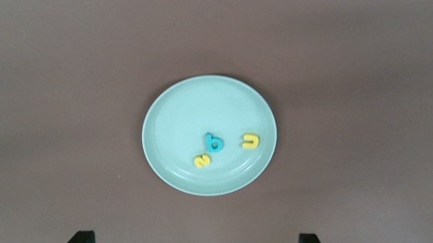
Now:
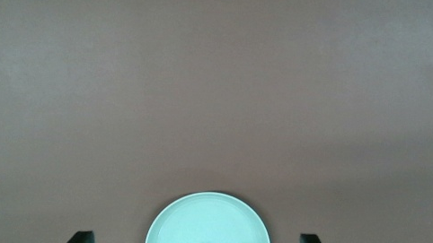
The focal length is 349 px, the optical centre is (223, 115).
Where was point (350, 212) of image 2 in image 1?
[364, 93]
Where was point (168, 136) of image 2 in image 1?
[157, 11]
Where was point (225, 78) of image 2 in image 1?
out of view
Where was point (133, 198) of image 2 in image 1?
[123, 85]
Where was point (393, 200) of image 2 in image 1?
[411, 79]
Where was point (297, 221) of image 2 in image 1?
[306, 104]
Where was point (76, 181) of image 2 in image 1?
[56, 68]
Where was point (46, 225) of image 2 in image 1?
[31, 117]
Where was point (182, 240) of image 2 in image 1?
[182, 127]
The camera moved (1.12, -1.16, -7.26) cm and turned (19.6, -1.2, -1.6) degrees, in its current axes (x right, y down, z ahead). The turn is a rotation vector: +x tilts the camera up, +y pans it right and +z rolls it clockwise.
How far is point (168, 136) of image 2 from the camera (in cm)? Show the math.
Same point in image 1: (157, 11)
Lens distortion: small
With the camera's turn undone = (157, 11) rotated by (-19.6, 1.2, 1.6) degrees = (168, 132)
Disparity in y = 132 - 136 = -4 px, too small to triangulate
Estimated depth ≈ 55.3 cm
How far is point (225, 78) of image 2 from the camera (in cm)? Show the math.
Same point in image 1: out of view, so can't triangulate
Estimated depth ≈ 54.9 cm
